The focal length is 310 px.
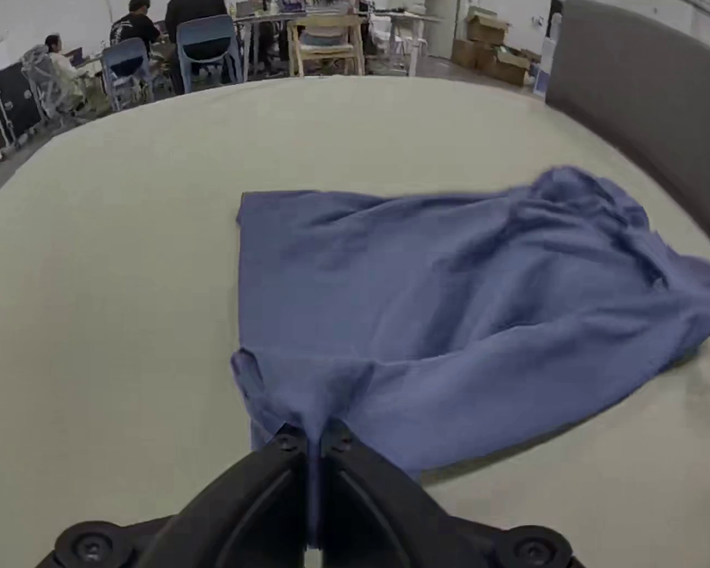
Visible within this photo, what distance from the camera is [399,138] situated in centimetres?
54.9

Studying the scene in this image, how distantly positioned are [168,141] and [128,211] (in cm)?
27.0

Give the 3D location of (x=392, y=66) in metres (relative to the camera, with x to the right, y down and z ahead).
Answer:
(0.583, -2.915, 3.561)

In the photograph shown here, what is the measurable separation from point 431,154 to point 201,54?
245.1 cm

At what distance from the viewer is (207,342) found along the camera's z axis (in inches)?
9.94

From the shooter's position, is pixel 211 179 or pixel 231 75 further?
pixel 231 75

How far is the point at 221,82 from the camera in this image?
2495mm

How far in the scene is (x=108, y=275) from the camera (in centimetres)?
29.7

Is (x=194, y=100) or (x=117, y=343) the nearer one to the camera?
(x=117, y=343)

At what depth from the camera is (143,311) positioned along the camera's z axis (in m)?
0.27

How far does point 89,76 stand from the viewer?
2.00m

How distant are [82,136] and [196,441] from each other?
42.86 inches

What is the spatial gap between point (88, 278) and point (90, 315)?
0.07 meters

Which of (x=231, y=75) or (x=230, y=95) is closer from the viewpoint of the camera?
(x=230, y=95)

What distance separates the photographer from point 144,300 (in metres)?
0.28

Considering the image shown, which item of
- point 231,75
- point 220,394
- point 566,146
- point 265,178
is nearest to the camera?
point 220,394

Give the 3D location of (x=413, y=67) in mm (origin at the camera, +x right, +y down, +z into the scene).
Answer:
(591, -1963, 2403)

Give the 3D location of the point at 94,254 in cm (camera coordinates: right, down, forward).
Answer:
(-34.5, -4.2, 31.9)

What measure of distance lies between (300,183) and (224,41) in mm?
2432

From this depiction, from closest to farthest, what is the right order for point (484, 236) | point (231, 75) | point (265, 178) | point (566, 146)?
point (484, 236) < point (265, 178) < point (566, 146) < point (231, 75)

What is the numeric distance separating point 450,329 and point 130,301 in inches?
12.68

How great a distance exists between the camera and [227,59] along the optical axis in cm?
206.0

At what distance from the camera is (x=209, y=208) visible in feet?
1.25
